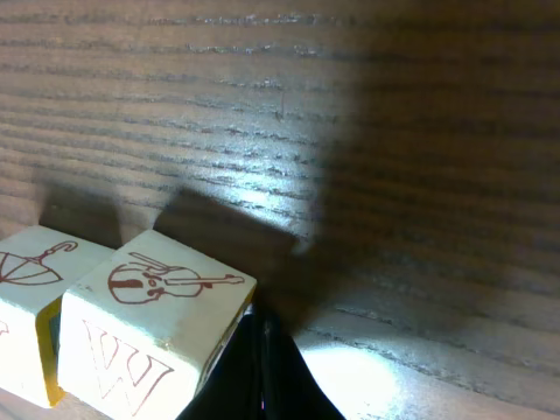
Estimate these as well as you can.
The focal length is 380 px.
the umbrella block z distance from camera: 78 mm.
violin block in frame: YES.
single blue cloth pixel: Not in view.
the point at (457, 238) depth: 75 mm.
